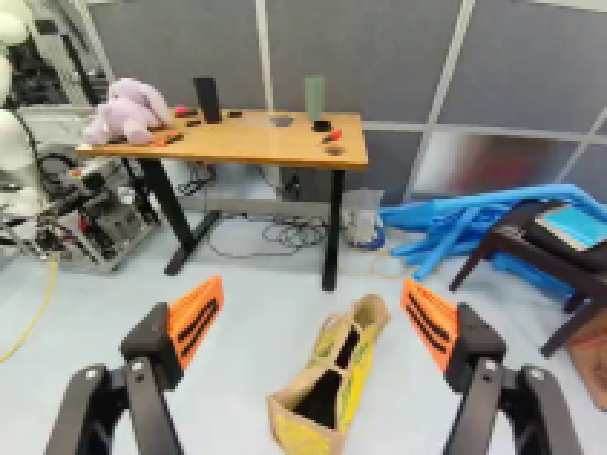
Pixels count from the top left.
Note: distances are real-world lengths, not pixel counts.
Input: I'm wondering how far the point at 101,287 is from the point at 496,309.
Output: 2049 mm
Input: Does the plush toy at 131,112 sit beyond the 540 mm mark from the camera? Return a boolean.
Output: true
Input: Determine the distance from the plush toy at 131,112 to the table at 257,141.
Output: 436 mm
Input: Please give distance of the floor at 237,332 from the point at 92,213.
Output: 927 mm
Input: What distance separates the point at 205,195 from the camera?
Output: 1646 mm
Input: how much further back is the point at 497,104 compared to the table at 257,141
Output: 238 mm
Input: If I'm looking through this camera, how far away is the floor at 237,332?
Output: 1017 mm
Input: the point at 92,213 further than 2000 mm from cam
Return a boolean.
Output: false
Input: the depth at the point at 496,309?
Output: 1110 mm
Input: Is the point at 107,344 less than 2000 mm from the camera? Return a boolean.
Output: true
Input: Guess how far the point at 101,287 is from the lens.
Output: 1195 mm
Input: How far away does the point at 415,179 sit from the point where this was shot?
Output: 1373 mm
